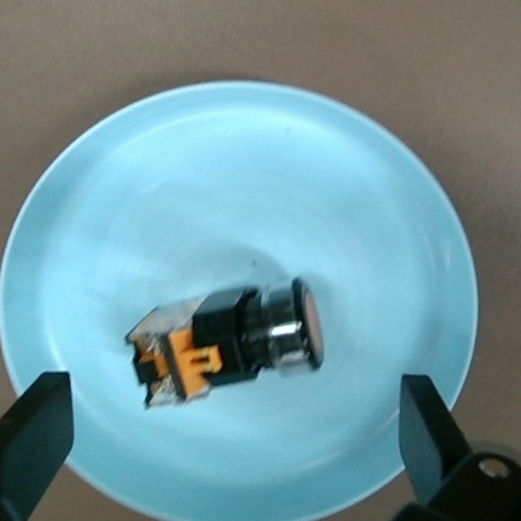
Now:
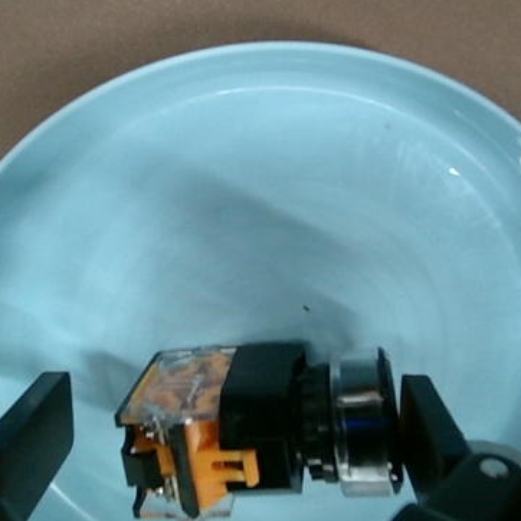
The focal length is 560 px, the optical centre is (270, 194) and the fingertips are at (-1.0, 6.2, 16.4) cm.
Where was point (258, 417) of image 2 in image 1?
[216, 325]
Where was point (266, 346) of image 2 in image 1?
[227, 291]
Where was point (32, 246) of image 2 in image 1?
[64, 238]
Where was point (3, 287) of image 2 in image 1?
[48, 269]
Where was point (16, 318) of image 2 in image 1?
[58, 290]
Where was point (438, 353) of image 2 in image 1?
[353, 286]
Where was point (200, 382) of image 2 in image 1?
[181, 314]
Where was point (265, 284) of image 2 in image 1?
[223, 248]
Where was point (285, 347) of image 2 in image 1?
[240, 289]
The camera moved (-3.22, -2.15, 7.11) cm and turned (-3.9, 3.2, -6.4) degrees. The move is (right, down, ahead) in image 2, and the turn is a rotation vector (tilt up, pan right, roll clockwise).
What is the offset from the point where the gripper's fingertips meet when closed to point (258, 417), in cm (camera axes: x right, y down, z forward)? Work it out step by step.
Match in image 1: (216, 325)
Lens distortion: small
With the camera's turn undone = (216, 325) rotated by (3.9, -3.2, 6.4) degrees = (173, 278)
Parallax in y = 278 - 417 = -139 px
Pixels from centre = 278 - 194 = 84 px
Depth = (focal length * move down - pixels from centre * move ahead) / parallax = (560 * (-2.15) - 84 * 7.11) / (-139) = (-1204 - 597.24) / (-139) = -1801.24 / (-139) = 13.0 cm
Right of the camera = (x - centre x) * depth / focal length = (258 - 270) * 13.0 / 560 = -0.3 cm
Down from the camera = (y - centre y) * depth / focal length = (417 - 194) * 13.0 / 560 = 5.2 cm
From the fingertips = (right, down, depth) - fingertips = (-0.3, 5.2, 13.0) - (-1.0, 6.2, 16.4) = (0.7, -1.0, -3.4) cm
Would the fingertips close on that exact spot? maybe
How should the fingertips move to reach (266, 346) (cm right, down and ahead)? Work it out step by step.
Match in image 1: (227, 291)
Lens distortion: small
With the camera's turn undone = (227, 291) rotated by (3.9, -3.2, 6.4) degrees = (188, 246)
Parallax in y = 246 - 346 = -100 px
Pixels from centre = 246 - 194 = 52 px
Depth = (focal length * move down - pixels from centre * move ahead) / parallax = (560 * (-2.15) - 52 * 7.11) / (-100) = (-1204 - 369.72) / (-100) = -1573.72 / (-100) = 15.7 cm
Right of the camera = (x - centre x) * depth / focal length = (266 - 270) * 15.7 / 560 = -0.1 cm
Down from the camera = (y - centre y) * depth / focal length = (346 - 194) * 15.7 / 560 = 4.3 cm
From the fingertips = (right, down, depth) - fingertips = (-0.1, 4.3, 15.7) - (-1.0, 6.2, 16.4) = (0.9, -1.9, -0.7) cm
Would the fingertips close on that exact spot? no
